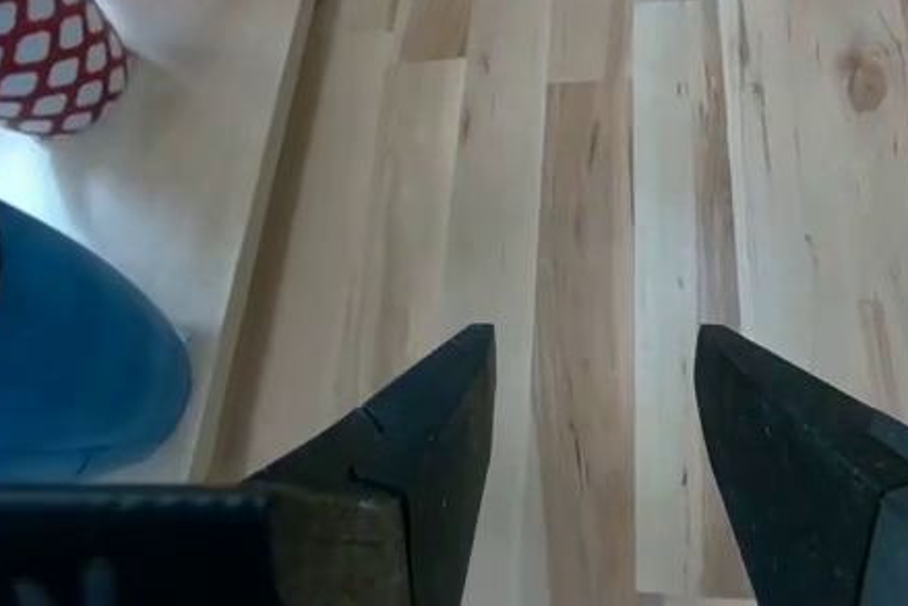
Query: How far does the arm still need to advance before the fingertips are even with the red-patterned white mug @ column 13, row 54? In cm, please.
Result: 18.3
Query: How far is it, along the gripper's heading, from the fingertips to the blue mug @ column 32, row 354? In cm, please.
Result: 5.7
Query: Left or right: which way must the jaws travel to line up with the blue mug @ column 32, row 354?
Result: left
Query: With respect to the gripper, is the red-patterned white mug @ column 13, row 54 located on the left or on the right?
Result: left
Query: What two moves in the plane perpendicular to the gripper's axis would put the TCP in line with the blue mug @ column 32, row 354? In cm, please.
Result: 14.6 to the left / 3.3 down
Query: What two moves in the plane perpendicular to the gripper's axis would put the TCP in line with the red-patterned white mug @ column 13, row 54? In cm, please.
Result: 22.7 to the left / 3.4 up
